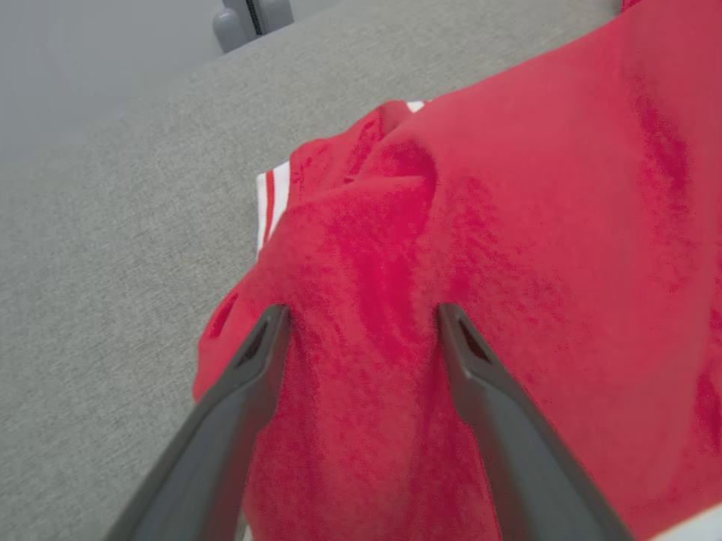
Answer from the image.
- the spot at column 362, row 30 camera distance (inches): 9.8
- the spot at column 350, row 309 depth (inches): 4.2
- the spot at column 227, row 411 vs the spot at column 508, row 94 closest: spot at column 227, row 411
- real distance the spot at column 350, row 309 to the spot at column 508, row 94 (inches): 4.3
